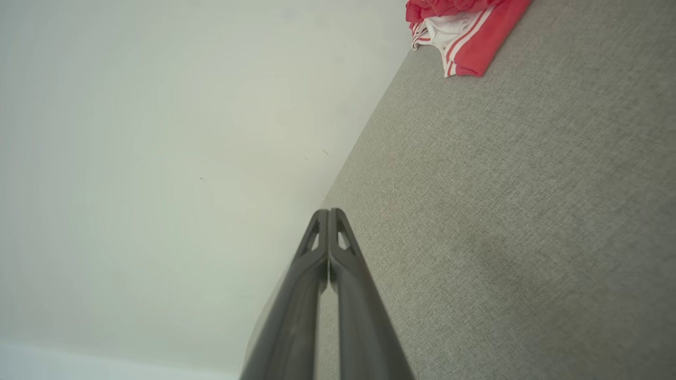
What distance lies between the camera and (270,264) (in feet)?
2.50

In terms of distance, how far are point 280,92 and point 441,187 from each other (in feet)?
1.46

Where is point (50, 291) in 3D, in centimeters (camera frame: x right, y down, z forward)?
(-80.3, 22.7, 67.4)

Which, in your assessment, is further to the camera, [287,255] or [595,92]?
[287,255]

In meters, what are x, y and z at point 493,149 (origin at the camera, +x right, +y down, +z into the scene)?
(0.110, -0.043, 0.181)

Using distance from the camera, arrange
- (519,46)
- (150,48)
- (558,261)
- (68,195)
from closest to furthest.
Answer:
(558,261)
(519,46)
(150,48)
(68,195)

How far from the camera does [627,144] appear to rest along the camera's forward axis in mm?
116

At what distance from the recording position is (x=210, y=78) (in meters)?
0.51

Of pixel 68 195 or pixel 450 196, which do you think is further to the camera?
pixel 68 195

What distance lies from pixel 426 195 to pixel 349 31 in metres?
0.43

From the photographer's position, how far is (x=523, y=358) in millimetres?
128

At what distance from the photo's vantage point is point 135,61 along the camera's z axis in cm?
47.7

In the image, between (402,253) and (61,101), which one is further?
(61,101)

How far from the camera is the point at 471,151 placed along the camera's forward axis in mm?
198

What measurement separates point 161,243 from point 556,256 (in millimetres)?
818

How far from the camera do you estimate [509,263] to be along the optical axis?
0.15 metres

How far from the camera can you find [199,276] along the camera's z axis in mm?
760

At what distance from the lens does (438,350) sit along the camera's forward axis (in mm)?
169

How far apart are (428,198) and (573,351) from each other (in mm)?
137

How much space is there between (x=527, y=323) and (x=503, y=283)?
2.4 centimetres

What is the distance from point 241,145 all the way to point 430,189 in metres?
0.48

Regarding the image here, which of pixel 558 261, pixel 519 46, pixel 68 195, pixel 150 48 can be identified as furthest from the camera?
pixel 68 195

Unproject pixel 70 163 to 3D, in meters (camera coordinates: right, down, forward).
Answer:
(-0.590, -0.101, 0.542)
